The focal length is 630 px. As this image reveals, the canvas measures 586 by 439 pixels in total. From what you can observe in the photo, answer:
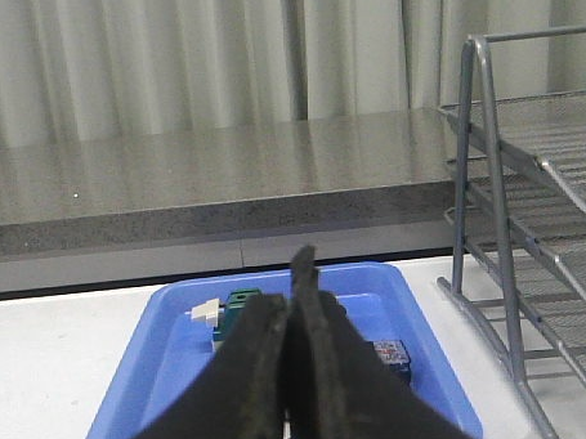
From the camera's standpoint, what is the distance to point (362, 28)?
1.19 meters

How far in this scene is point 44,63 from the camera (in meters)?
1.23

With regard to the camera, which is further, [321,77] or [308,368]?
[321,77]

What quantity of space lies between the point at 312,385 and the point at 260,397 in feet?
0.04

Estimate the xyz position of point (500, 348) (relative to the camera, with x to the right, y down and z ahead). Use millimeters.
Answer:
(166, 103, 519)

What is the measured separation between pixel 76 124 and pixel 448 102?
28.54 inches

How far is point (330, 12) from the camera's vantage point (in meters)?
1.19

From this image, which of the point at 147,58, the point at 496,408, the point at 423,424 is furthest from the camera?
the point at 147,58

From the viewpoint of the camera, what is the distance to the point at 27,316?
0.69 meters

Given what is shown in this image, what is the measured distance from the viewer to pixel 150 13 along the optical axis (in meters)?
1.14

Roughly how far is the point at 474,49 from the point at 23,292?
22.56 inches

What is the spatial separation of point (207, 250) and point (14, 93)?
2.299 feet

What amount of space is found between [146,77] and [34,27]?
250mm

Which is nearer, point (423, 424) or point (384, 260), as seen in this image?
point (423, 424)

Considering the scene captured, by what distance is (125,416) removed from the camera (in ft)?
1.55

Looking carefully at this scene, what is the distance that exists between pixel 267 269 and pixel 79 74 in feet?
2.19

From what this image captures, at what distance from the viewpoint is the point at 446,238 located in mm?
751

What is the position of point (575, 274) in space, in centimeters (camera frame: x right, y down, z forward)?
(16.8, 3.3, 38.5)

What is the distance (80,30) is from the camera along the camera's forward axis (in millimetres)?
1176

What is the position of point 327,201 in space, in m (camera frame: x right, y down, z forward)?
(0.040, -0.021, 0.725)

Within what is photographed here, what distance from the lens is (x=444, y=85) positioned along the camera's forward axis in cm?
122.7

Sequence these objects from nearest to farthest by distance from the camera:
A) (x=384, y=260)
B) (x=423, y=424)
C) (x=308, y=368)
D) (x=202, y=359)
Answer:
(x=423, y=424)
(x=308, y=368)
(x=202, y=359)
(x=384, y=260)
